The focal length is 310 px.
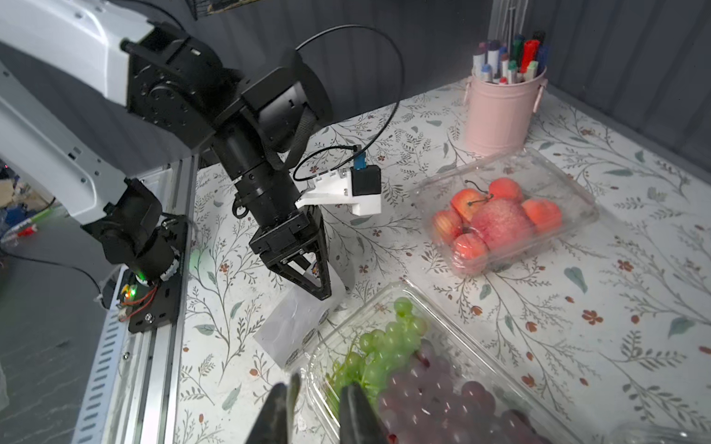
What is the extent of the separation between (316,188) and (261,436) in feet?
0.880

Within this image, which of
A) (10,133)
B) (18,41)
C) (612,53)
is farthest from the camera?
(612,53)

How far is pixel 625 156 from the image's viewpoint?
1.660ft

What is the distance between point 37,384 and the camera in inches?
14.70

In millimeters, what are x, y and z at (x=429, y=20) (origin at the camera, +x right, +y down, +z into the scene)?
(151, -397, 685)

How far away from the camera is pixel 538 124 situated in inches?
22.91

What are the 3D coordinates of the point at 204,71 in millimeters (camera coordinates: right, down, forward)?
(-126, -116, 246)

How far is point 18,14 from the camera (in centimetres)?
20.4

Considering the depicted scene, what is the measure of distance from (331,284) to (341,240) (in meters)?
0.107

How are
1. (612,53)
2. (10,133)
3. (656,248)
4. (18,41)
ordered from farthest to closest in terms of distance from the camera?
1. (612,53)
2. (656,248)
3. (10,133)
4. (18,41)

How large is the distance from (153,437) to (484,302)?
40.4 cm

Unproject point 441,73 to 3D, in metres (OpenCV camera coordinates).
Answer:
(0.197, -0.329, 0.771)

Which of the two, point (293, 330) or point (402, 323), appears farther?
point (293, 330)

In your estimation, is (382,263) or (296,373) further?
(382,263)

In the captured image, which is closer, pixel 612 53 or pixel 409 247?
pixel 409 247

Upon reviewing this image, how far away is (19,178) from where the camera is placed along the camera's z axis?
704 mm

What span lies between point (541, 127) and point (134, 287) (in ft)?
2.335

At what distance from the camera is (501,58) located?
1.529ft

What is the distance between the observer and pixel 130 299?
16.90 inches

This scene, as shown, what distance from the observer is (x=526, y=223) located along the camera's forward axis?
0.385 meters

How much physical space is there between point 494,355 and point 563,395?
0.200 feet

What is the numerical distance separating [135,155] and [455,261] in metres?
0.705

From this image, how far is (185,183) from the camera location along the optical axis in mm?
627
